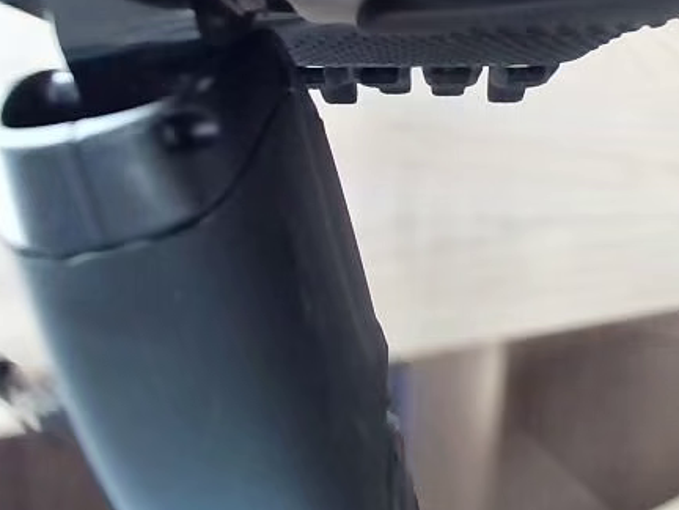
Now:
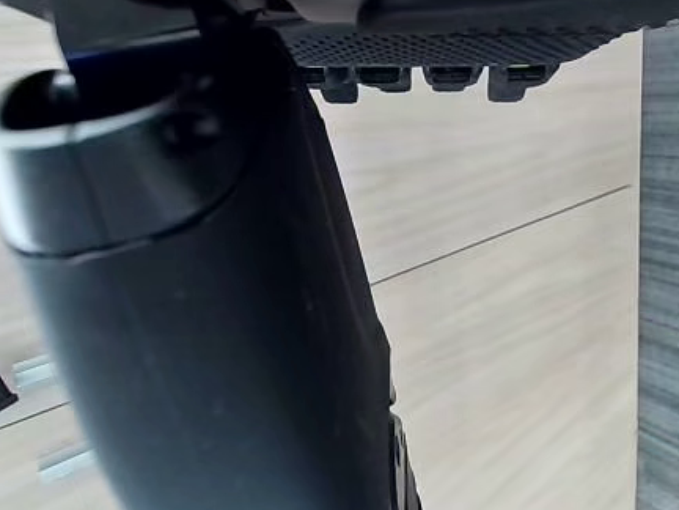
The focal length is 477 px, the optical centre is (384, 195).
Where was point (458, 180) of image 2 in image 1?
[632, 259]
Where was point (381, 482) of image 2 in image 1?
on the gripper
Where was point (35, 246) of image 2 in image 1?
on the gripper
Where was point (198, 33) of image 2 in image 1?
on the gripper
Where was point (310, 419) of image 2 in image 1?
on the gripper
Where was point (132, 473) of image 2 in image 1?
on the gripper
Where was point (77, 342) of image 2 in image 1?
on the gripper
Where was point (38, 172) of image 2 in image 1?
on the gripper
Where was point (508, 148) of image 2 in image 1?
out of view
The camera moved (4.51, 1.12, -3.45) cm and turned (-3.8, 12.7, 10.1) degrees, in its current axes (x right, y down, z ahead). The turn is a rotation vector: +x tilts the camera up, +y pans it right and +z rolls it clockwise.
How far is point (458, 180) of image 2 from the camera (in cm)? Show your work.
Same point in image 1: (632, 259)
Lens distortion: small
Without the rotation = (632, 259) rotated by (3.8, -12.7, -10.1) degrees = (513, 191)
Parallax in x = 513 - 458 = 55 px
Pixels from centre = 513 - 384 = 129 px
Depth = (focal length * move right - pixels from centre * move ahead) / parallax = (477 * 4.51 - 129 * (-3.45)) / 55 = (2151.27 - (-445.05)) / 55 = 2596.32 / 55 = 47.2 cm
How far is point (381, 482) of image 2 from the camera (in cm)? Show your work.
Same point in image 1: it moves with the camera, so can't triangulate
Estimated depth ≈ 7.4 cm
